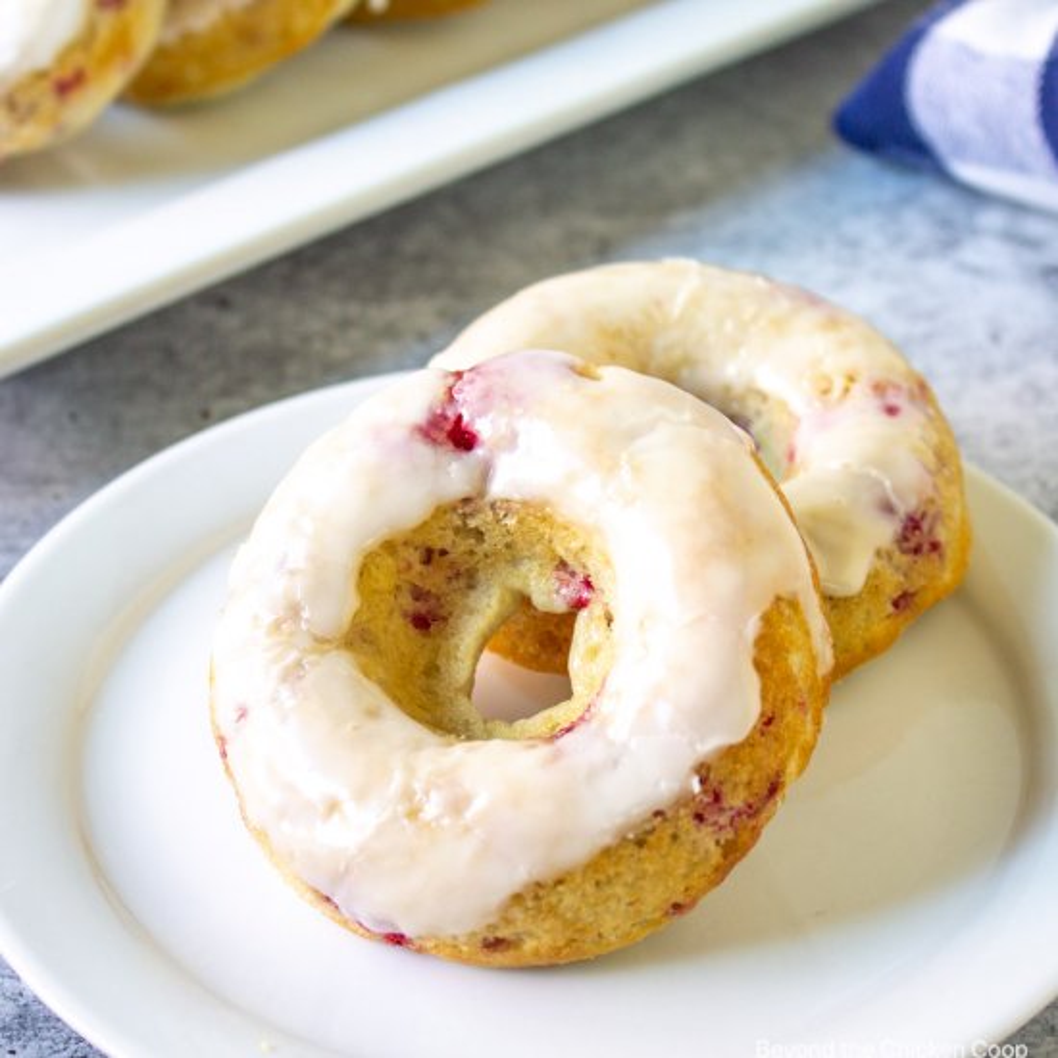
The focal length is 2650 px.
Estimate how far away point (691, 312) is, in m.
0.395
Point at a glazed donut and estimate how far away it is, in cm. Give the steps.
Pixel: (426, 618)
Edge pixels: (287, 878), (749, 445)
Size in the image = √((749 - 287)² + (878 - 445)²) = 633 px
Physical size ≈ 7.8 cm
Depth = focal length × physical size / size in the image = 2650 × 7.8 / 633 = 32.7 cm
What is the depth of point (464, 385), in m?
0.347
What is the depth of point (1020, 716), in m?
0.366
